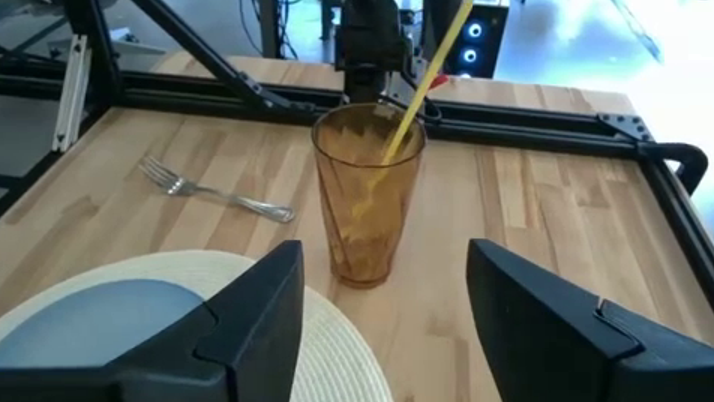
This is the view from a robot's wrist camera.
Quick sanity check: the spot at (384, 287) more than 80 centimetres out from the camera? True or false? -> false
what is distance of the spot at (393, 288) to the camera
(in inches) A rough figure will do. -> about 18 inches
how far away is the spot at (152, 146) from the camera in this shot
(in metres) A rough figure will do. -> about 0.62 metres
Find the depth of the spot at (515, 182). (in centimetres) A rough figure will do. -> about 59 centimetres
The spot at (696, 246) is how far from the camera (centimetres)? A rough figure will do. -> about 50 centimetres
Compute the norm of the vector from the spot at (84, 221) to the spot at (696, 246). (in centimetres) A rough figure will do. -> about 64 centimetres
